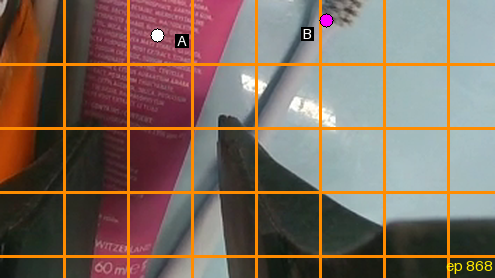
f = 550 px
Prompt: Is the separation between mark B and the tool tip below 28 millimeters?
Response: No.

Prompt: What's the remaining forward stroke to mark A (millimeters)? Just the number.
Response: 18

